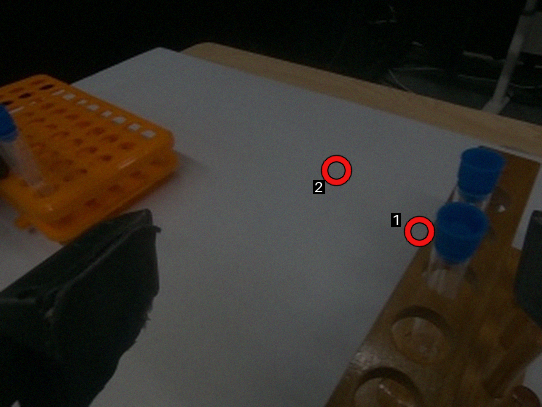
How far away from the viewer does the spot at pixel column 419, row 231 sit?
27.8 centimetres, roughly.
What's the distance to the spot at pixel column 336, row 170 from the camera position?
The spot at pixel column 336, row 170 sits about 34.4 centimetres away.
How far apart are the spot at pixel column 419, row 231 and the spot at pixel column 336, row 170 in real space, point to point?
10.0 centimetres
